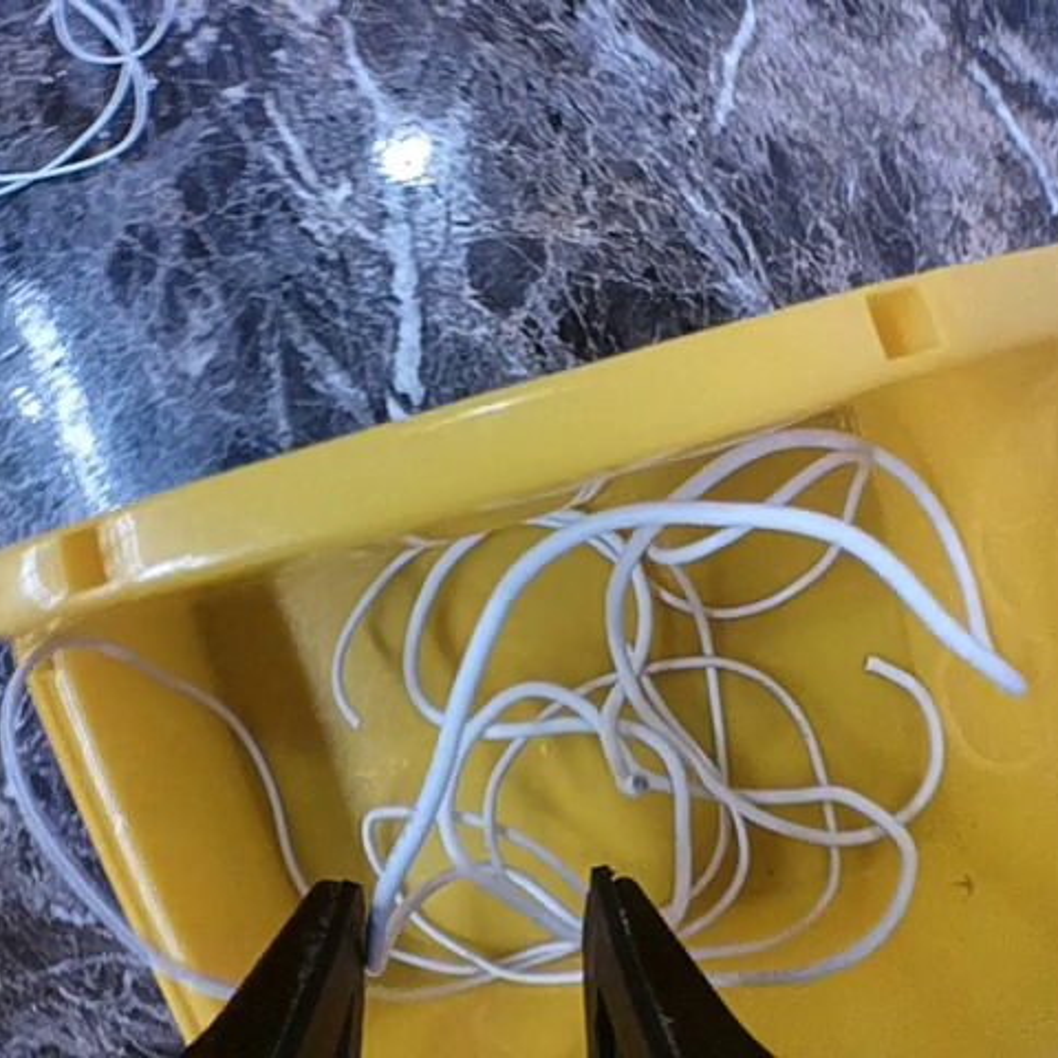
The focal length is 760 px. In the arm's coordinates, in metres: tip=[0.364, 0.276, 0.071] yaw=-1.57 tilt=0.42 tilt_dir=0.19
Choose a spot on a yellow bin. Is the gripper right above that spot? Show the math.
Yellow bin: at (1003, 373)
Where the gripper would land: (496, 779)
Error right in the image ≈ 0.070 m
Error up in the image ≈ 0.073 m
Image right, in the arm's axes = (cos(yaw), sin(yaw)) = (cos(-1.57), sin(-1.57)) = (0.001, -1.000)
Image up, in the arm's axes = (-sin(yaw), cos(yaw)) = (1.000, 0.001)
Move = error right × image right + error up × image up = 0.070 × (0.001, -1.000) + 0.073 × (1.000, 0.001) = (0.073, -0.070) m
Goal = tip + move = (0.364, 0.276) + (0.073, -0.070) = (0.437, 0.206) m
Length of the move = √(0.073² + (-0.070)²) = 0.101 m
Lined up (within 0.02 m)? 0.101 ≥ 0.02, so no
